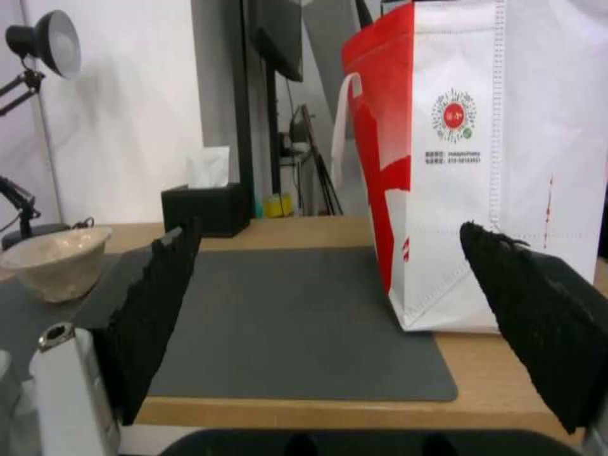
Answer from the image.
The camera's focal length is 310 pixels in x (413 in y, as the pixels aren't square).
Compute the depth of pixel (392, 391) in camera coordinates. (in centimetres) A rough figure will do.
approx. 32 cm
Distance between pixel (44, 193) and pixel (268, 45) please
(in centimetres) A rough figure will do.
approx. 82 cm
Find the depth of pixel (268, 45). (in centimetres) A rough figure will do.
approx. 96 cm
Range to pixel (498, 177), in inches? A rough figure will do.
approx. 14 in
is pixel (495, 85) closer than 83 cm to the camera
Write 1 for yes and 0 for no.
1
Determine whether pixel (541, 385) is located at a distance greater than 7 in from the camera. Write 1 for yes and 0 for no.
0
